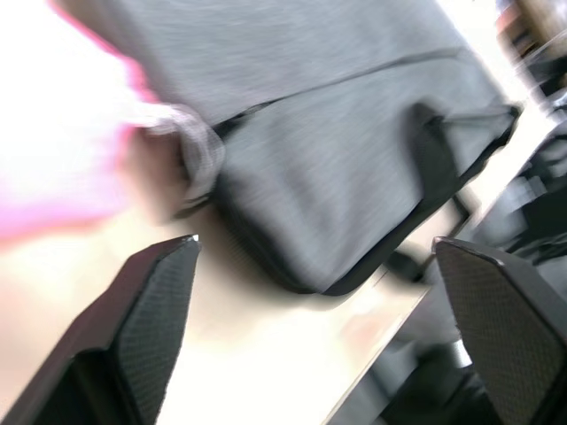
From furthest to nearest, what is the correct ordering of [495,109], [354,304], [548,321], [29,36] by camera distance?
1. [495,109]
2. [354,304]
3. [29,36]
4. [548,321]

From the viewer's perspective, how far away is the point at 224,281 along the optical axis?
15.3 centimetres

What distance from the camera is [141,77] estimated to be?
0.518 feet

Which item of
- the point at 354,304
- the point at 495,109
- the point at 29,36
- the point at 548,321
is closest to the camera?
the point at 548,321

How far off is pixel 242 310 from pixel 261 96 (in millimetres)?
104

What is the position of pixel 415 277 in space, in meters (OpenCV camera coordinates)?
(0.085, 0.041, 0.224)

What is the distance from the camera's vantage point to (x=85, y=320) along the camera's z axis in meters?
0.061

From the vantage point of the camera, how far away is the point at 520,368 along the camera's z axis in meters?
0.066

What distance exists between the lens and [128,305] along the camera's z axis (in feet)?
0.205

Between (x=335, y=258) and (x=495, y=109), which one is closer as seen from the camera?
(x=335, y=258)

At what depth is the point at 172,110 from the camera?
151 millimetres

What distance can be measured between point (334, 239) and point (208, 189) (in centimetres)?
6.5

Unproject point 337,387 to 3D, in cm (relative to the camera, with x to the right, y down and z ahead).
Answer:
(2.6, 8.4, 16.9)

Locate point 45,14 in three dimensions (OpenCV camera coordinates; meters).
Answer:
(-0.103, -0.087, 0.149)

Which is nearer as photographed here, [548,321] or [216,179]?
[548,321]

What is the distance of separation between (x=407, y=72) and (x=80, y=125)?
9.07 inches

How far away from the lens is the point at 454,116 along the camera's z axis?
0.257 meters

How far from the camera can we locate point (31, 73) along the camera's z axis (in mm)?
136

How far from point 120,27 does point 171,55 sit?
1.07 inches

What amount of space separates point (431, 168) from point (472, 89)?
0.465ft

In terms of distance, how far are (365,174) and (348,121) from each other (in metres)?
0.034

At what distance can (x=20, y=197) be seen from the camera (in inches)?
4.80

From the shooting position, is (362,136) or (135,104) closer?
(135,104)
